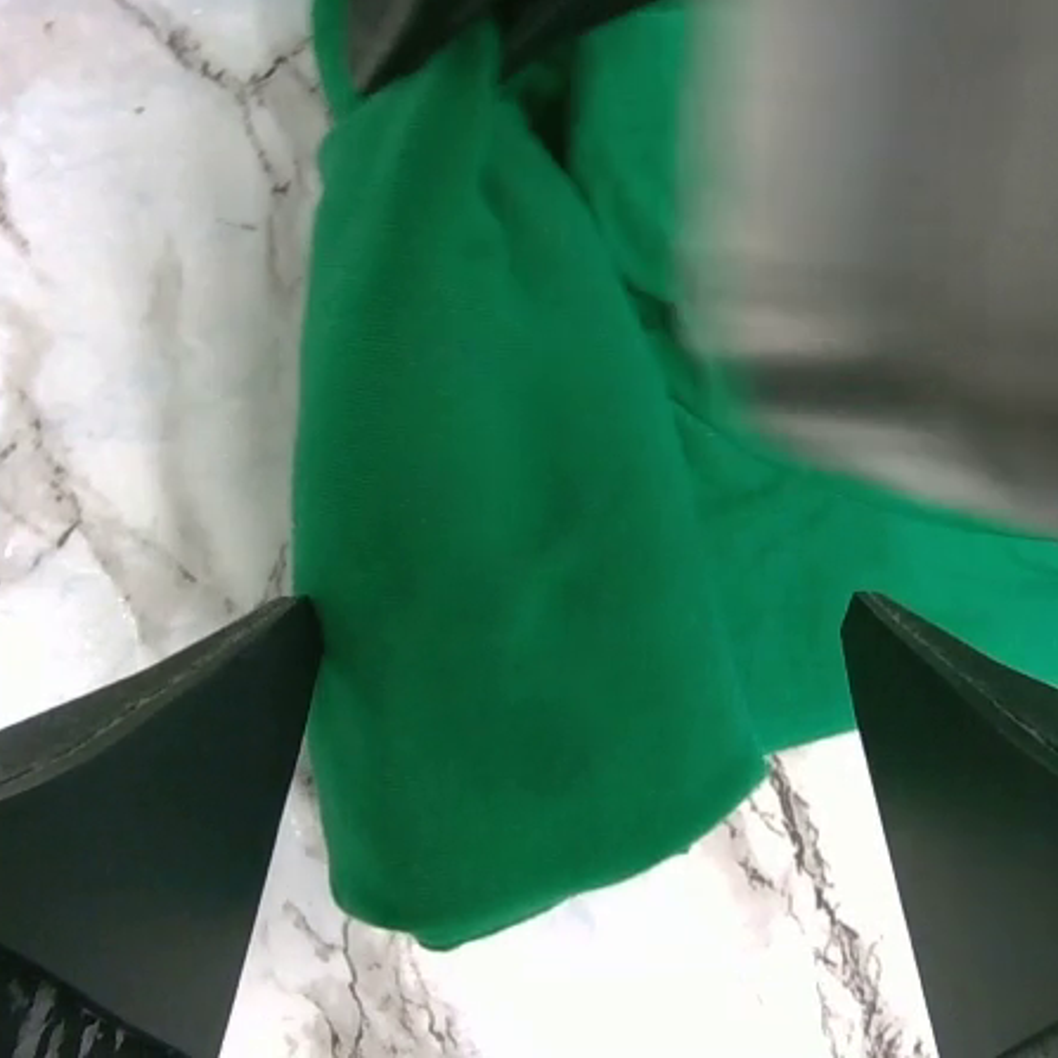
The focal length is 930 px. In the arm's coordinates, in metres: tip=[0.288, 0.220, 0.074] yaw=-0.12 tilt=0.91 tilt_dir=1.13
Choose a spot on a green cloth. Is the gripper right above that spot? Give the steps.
Green cloth: at (578, 590)
Where the gripper would land: (566, 613)
Error right in the image ≈ 0.002 m
Error up in the image ≈ 0.004 m
Image right, in the arm's axes = (cos(yaw), sin(yaw)) = (cos(-0.12), sin(-0.12)) = (0.993, -0.120)
Image up, in the arm's axes = (-sin(yaw), cos(yaw)) = (0.120, 0.993)
Move = error right × image right + error up × image up = 0.002 × (0.993, -0.120) + 0.004 × (0.120, 0.993) = (0.002, 0.004) m
Goal = tip + move = (0.288, 0.220) + (0.002, 0.004) = (0.290, 0.224) m
Distance to move = √(0.002² + 0.004²) = 0.004 m
Lined up (within 0.02 m)? 0.004 < 0.02, so yes
